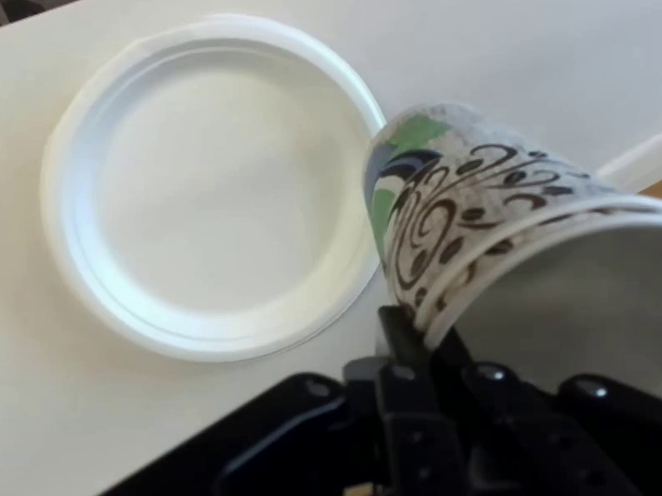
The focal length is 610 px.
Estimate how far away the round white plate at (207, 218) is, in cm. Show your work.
True size ≈ 22.1 cm
Edges: (202, 360), (220, 15)
Apparent size = √((220 - 202)² + (360 - 15)²) = 345 px
Depth = focal length · true size / apparent size = 610 · 22.1 / 345 = 39.1 cm
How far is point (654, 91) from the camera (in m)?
0.460
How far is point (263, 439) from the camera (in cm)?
10.4
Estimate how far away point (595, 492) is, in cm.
8.4
